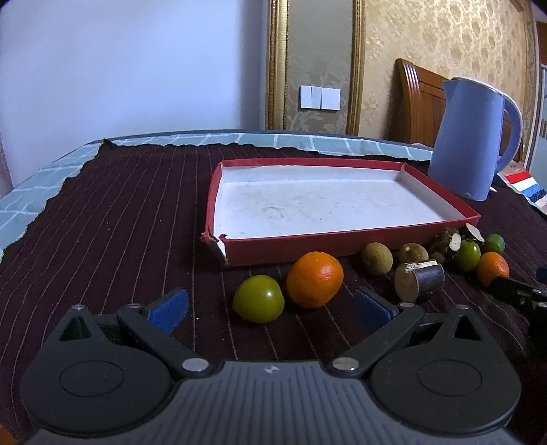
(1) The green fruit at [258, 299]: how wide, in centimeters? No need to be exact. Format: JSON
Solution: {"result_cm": 3}
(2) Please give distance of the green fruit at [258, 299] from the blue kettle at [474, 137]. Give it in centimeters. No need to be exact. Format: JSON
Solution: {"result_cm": 46}
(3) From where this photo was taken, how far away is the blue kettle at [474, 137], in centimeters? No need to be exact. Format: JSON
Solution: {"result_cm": 33}
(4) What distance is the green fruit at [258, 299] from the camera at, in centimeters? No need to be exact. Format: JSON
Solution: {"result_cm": 16}
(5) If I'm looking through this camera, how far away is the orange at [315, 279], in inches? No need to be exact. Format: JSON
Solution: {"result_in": 6}
